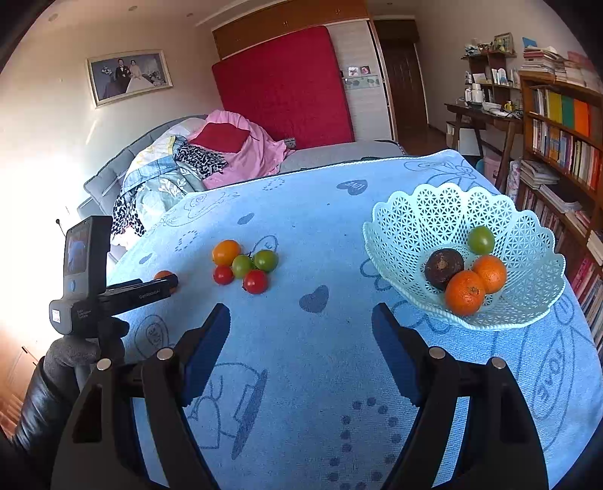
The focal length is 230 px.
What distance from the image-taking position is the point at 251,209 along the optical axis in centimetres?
46.3

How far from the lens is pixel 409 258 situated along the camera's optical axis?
23.6 cm

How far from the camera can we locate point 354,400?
14.8 centimetres

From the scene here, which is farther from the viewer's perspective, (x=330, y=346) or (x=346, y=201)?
(x=346, y=201)

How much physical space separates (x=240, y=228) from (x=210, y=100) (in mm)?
3287

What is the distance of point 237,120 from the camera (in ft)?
6.453

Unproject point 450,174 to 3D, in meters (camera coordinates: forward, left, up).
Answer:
(0.379, -0.305, 0.147)

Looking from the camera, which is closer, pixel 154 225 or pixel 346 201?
pixel 346 201

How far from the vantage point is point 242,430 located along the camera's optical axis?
0.144 m

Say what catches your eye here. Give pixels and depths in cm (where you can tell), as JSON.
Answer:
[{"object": "green tomato", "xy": [480, 239], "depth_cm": 19.9}, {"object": "dark fruit", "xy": [444, 268], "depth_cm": 18.5}, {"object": "lace-pattern basket", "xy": [415, 210]}, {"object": "bookshelf", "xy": [569, 132]}]

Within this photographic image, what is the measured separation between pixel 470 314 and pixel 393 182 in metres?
0.313

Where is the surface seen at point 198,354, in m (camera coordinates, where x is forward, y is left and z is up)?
(0.077, 0.039, -0.041)

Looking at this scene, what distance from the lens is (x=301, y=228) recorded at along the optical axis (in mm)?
361

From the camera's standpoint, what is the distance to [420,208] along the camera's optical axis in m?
0.261

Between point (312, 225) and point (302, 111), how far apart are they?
116.04 inches

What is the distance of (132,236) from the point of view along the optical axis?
3.678ft

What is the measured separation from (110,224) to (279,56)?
3321mm

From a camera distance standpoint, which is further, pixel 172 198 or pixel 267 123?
pixel 267 123
